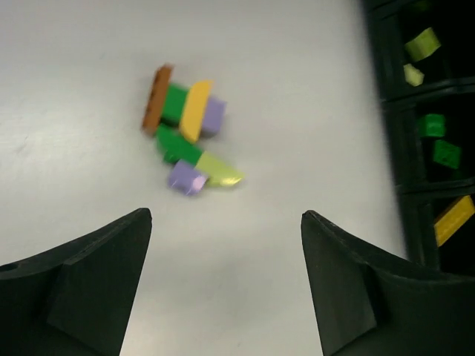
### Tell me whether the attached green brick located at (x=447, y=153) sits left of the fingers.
No.

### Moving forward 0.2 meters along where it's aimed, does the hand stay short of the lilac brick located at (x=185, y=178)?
No.

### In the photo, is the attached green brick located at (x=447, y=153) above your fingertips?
Yes.

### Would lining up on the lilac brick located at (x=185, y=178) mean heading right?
No.

